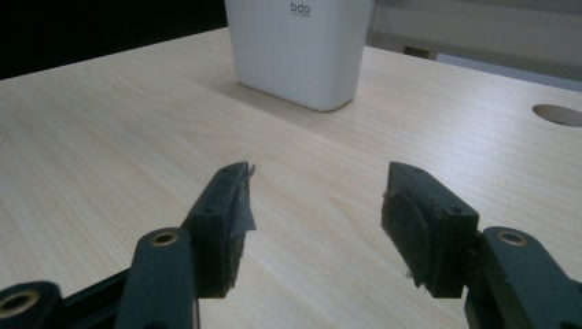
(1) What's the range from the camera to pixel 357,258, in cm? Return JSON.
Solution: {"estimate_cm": 16.9}
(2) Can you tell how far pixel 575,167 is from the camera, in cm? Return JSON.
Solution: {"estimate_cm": 23.0}
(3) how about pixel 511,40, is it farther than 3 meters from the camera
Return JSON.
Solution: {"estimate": false}
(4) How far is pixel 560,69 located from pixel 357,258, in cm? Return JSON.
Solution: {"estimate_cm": 150.1}
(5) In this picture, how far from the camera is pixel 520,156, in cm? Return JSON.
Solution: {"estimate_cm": 24.4}
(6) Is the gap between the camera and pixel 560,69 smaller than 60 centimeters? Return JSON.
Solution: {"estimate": false}
